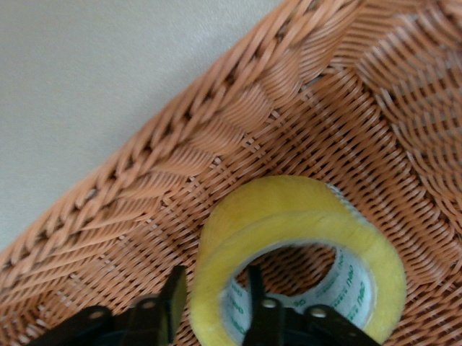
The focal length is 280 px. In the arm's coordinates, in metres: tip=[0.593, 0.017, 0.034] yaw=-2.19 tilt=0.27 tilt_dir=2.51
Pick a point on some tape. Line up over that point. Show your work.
Tape: at (299, 251)
Going straight down, the gripper lands at: (215, 281)
Gap right in the image ≈ 0.057 m
Gap up in the image ≈ -0.004 m
Image right, in the arm's axes = (cos(yaw), sin(yaw)) = (cos(-2.19), sin(-2.19)) = (-0.580, -0.814)
Image up, in the arm's axes = (-sin(yaw), cos(yaw)) = (0.814, -0.580)
Move = gap right × image right + gap up × image up = 0.057 × (-0.580, -0.814) + (-0.004) × (0.814, -0.580) = (-0.036, -0.044) m
New position = tip + move = (0.593, 0.017) + (-0.036, -0.044) = (0.557, -0.027) m
Length of the move = √((-0.036)² + (-0.044)²) = 0.057 m
Lined up already (within 0.02 m)? 0.057 ≥ 0.02, so no
